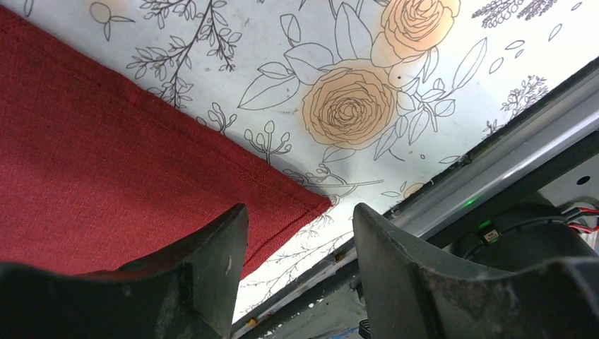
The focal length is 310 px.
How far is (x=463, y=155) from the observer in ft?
0.492

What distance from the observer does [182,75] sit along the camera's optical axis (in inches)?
4.32

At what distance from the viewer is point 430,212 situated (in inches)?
7.07

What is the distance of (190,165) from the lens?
0.136 m

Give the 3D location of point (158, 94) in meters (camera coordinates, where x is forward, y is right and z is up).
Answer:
(0.114, -0.054, 0.030)

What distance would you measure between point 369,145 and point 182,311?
0.101 m

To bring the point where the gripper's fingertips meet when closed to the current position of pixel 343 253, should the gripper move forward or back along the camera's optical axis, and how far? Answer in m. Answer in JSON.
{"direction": "forward", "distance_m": 0.050}

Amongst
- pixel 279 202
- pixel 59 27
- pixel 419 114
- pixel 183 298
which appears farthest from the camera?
pixel 279 202

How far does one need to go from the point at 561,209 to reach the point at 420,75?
0.126m

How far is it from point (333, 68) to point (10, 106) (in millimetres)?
119

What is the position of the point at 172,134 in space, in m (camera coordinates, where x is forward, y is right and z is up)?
(0.125, -0.053, 0.016)

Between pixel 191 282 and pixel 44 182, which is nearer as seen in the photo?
pixel 191 282

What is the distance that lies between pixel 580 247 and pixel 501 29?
0.117 meters

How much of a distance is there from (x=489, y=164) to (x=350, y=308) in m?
0.152

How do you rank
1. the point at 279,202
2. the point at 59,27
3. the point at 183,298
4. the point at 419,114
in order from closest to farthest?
the point at 183,298 < the point at 59,27 < the point at 419,114 < the point at 279,202

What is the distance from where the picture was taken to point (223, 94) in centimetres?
11.7

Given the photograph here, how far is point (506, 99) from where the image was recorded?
0.430 ft

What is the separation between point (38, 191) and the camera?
0.450ft

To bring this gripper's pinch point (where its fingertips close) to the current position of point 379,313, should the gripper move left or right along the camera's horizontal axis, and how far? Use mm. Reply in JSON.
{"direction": "right", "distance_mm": 27}

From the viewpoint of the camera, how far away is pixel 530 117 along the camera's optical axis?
14.1cm

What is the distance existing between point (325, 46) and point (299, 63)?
0.44 inches

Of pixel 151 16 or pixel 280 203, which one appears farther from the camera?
pixel 280 203

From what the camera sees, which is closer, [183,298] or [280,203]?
[183,298]

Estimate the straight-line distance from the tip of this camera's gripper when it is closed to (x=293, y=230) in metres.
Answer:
0.026

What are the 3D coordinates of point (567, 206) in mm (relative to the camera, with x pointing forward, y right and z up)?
(170, 149, -19)

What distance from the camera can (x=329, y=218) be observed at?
170mm

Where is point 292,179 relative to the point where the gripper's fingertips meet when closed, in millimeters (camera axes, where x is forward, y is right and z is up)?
(-1, -4, 15)
